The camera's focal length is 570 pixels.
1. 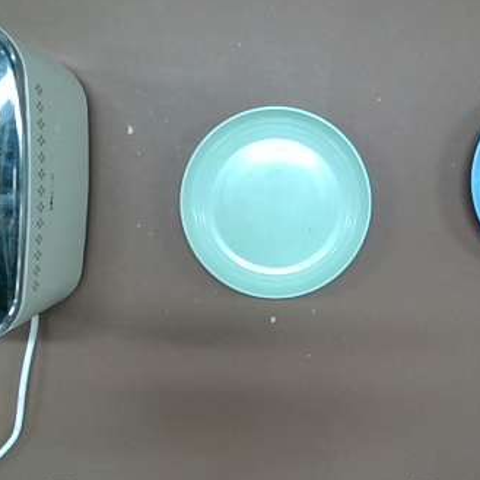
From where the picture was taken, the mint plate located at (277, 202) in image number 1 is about 60.9 cm away.
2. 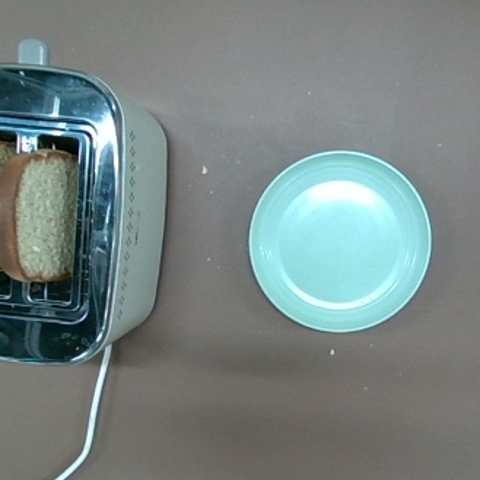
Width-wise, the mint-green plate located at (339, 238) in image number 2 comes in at 20.1 cm.
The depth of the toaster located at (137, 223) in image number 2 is 53.0 cm.
